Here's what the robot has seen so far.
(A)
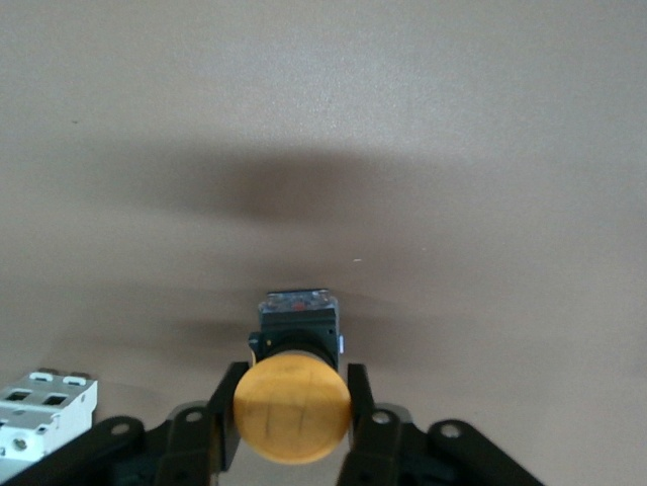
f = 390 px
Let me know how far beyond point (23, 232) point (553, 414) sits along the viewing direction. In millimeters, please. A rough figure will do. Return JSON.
{"value_mm": 30}
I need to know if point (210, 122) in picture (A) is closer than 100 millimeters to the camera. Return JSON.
{"value": false}
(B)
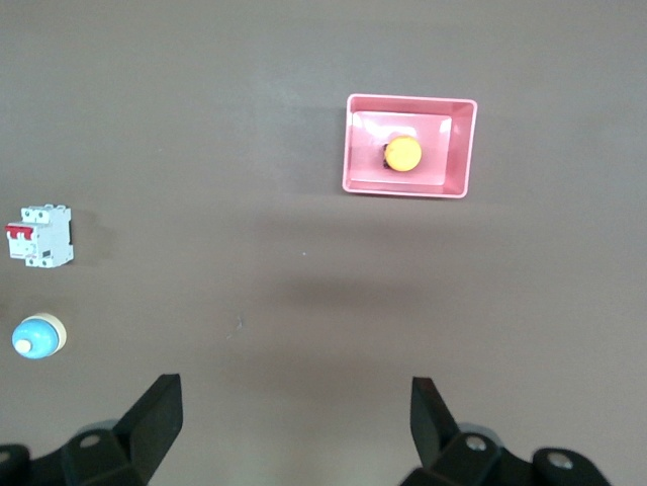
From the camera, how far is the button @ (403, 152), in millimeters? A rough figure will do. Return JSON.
{"value_mm": 430}
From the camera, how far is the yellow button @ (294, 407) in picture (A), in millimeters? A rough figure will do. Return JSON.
{"value_mm": 121}
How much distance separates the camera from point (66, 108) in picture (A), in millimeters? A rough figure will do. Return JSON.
{"value_mm": 177}
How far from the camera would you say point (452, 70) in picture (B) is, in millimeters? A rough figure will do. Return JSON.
{"value_mm": 492}
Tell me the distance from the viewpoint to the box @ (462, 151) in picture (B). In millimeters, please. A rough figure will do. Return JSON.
{"value_mm": 470}
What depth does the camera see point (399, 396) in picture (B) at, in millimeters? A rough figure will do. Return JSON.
{"value_mm": 588}
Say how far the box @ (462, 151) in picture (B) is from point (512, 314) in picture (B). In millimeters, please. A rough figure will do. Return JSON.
{"value_mm": 250}
